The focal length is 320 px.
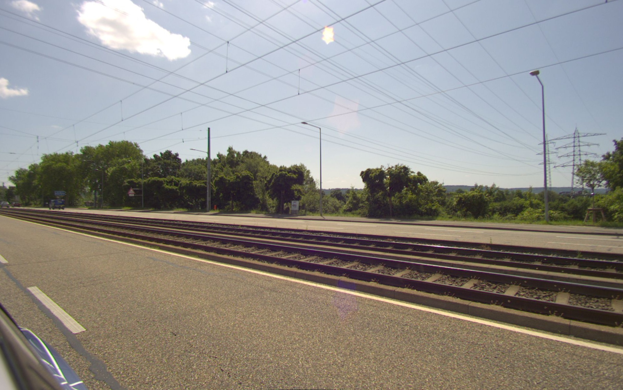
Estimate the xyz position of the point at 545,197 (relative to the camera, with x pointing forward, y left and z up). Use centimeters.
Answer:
(1969, -1453, -21)

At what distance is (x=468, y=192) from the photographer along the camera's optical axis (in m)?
26.2

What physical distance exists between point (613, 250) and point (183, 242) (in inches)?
548

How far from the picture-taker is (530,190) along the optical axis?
936 inches

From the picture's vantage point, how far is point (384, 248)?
10.7 m

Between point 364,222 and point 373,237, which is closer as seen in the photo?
point 373,237

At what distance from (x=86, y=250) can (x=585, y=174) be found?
24.7 meters

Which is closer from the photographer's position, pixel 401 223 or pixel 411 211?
pixel 401 223

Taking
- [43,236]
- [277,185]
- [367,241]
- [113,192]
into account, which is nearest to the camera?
[367,241]

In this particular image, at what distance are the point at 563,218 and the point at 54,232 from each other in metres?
30.4

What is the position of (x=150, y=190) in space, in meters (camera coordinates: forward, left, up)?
(55.03, 26.53, 0.59)

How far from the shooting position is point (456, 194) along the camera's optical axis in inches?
1031

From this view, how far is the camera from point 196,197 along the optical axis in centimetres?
4698

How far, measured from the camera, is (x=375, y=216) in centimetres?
2731

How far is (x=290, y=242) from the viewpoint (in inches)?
446

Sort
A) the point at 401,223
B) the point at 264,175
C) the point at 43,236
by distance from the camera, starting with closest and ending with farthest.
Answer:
the point at 43,236 → the point at 401,223 → the point at 264,175

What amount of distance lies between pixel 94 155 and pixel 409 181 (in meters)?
80.9

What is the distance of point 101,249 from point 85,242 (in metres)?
2.37

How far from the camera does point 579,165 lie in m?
19.3

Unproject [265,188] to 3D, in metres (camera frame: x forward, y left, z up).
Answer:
(37.22, 4.67, 0.64)

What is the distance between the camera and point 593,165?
1863 centimetres

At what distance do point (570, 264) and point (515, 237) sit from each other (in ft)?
20.2

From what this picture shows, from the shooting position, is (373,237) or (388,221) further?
(388,221)
